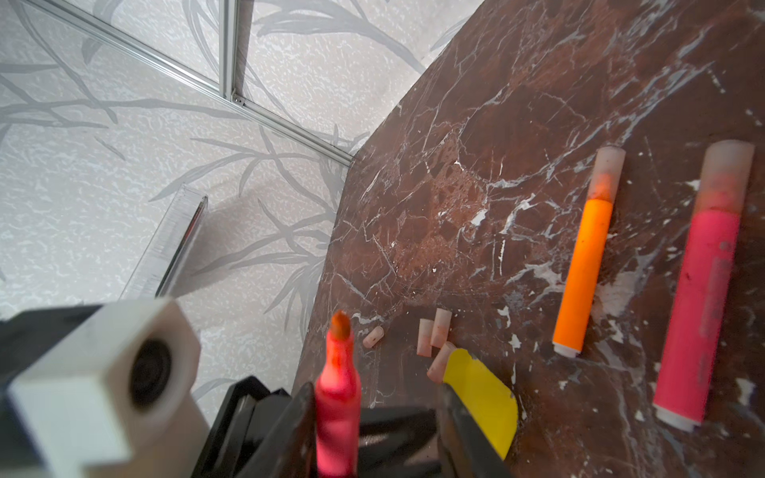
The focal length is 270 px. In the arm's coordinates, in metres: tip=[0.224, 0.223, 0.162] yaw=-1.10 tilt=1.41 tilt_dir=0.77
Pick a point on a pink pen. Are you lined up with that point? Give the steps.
Pink pen: at (338, 384)
Spot straight below the gripper: (369, 394)
Gap right in the image ~ 0.010 m (as if seen from straight overhead; perspective puts the point's pixel left of the landing spot)
Gap up in the image ~ -0.003 m
Image right, in the arm's axes = (cos(yaw), sin(yaw)) = (cos(-1.10), sin(-1.10)) = (0.454, -0.891)
Image up, in the arm's axes = (-sin(yaw), cos(yaw)) = (0.891, 0.454)
Move = gap right * image right + gap up * image up = 0.010 * (0.454, -0.891) + (-0.003) * (0.891, 0.454) = (0.002, -0.010) m
Target = tip + move = (0.224, 0.223) + (0.002, -0.010) = (0.226, 0.213) m
Distance to move = sqrt(0.002**2 + (-0.010)**2) = 0.010 m
Lined up (within 0.02 m)? 0.010 < 0.02, so yes
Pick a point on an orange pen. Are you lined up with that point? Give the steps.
Orange pen: at (609, 160)
Spot straight below the gripper: (369, 394)
Gap right in the image ~ 0.087 m
Gap up in the image ~ 0.132 m
Image right, in the arm's axes = (cos(yaw), sin(yaw)) = (cos(-1.10), sin(-1.10)) = (0.454, -0.891)
Image up, in the arm's axes = (-sin(yaw), cos(yaw)) = (0.891, 0.454)
Move = gap right * image right + gap up * image up = 0.087 * (0.454, -0.891) + 0.132 * (0.891, 0.454) = (0.157, -0.018) m
Target = tip + move = (0.224, 0.223) + (0.157, -0.018) = (0.381, 0.205) m
Distance to move = sqrt(0.157**2 + (-0.018)**2) = 0.158 m
Lined up (within 0.02 m)? 0.158 >= 0.02, so no
